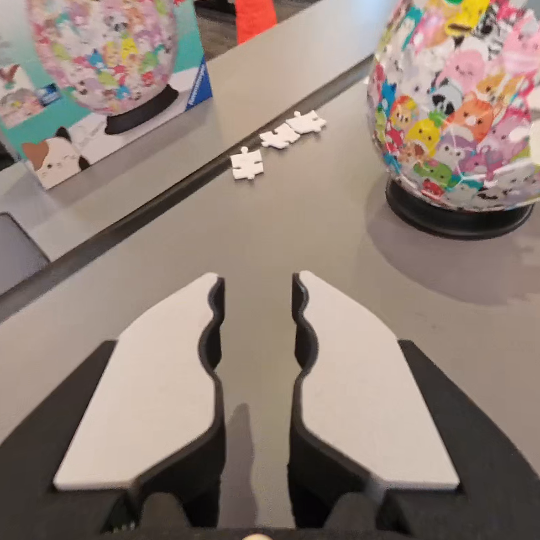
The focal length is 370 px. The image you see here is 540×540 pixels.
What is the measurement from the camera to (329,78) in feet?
1.280

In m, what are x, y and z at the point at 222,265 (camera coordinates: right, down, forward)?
(-0.032, -0.002, 0.240)

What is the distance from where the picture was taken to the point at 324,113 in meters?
0.347

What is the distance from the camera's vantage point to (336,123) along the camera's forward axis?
334 mm

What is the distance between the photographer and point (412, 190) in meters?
0.216

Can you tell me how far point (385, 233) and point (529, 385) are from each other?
0.381 ft

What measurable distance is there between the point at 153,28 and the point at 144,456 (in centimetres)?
35.7

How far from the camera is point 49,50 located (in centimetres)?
27.7

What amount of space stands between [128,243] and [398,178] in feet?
0.604

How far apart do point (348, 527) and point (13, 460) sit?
0.058 metres

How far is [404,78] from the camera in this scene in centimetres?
18.0

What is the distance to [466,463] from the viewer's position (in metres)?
0.063

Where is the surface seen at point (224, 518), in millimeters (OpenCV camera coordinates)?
(-19, 105, 145)

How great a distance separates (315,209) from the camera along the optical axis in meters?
0.266

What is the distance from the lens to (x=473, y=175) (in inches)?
7.08

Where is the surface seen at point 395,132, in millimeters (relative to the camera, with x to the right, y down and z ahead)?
(62, -68, 194)
